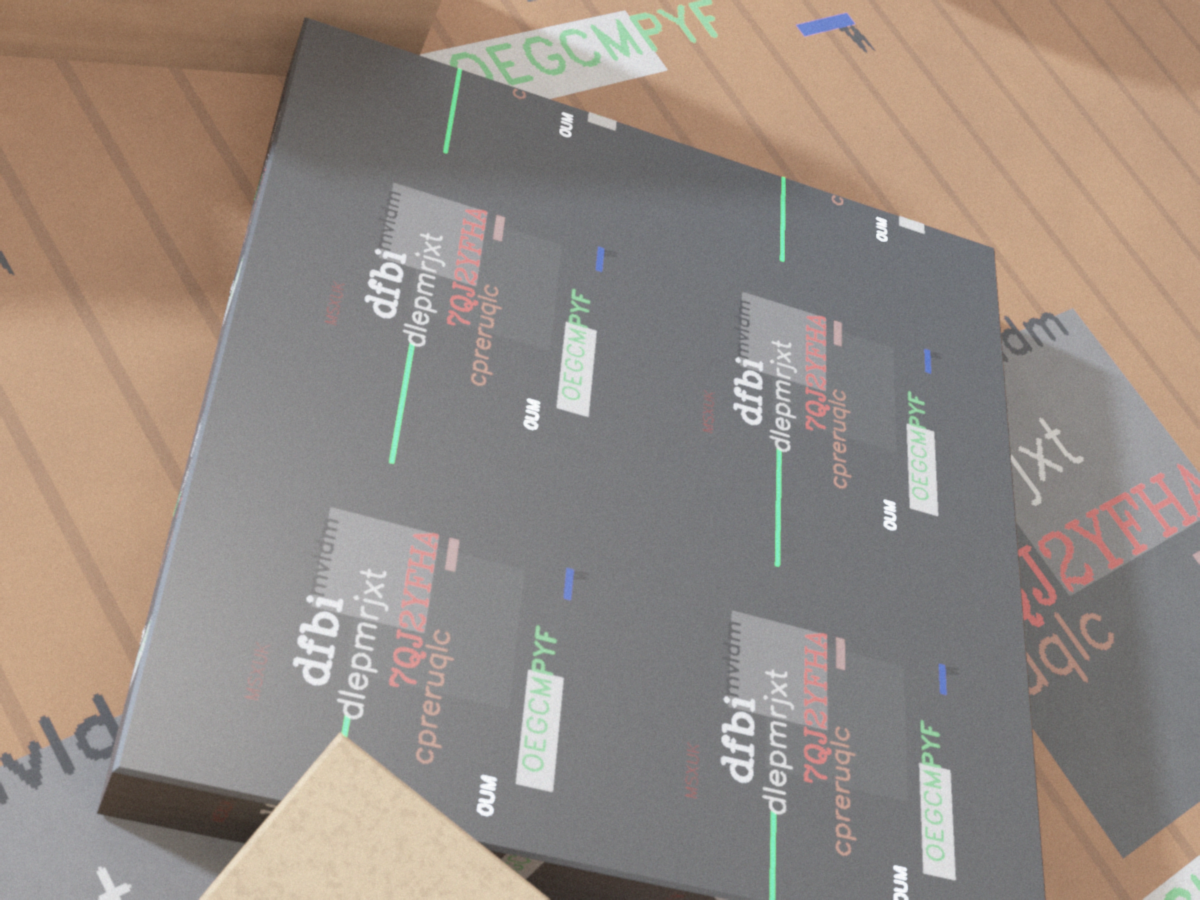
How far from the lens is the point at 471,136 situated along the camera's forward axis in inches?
14.06

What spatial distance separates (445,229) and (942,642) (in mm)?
131

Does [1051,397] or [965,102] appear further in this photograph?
[965,102]

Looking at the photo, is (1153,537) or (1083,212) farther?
(1083,212)

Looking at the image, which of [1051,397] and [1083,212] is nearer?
[1051,397]

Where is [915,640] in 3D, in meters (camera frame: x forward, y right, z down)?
(0.331, 0.063, 0.038)

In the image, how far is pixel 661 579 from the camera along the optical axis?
31.6cm

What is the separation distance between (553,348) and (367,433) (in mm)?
47

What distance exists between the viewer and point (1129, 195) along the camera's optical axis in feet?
1.539

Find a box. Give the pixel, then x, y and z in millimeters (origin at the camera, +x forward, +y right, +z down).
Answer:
(595,511), at (319, -1, 12)

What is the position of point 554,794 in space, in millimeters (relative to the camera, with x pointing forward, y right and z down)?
(285, -8, 59)

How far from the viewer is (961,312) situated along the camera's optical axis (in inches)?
15.19

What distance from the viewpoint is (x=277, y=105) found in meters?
0.371

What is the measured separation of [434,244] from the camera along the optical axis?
338 millimetres

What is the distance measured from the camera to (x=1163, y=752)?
36.9 cm

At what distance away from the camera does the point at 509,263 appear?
0.343 meters

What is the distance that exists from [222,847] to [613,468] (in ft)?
0.336

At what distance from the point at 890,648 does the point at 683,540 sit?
4.7 cm
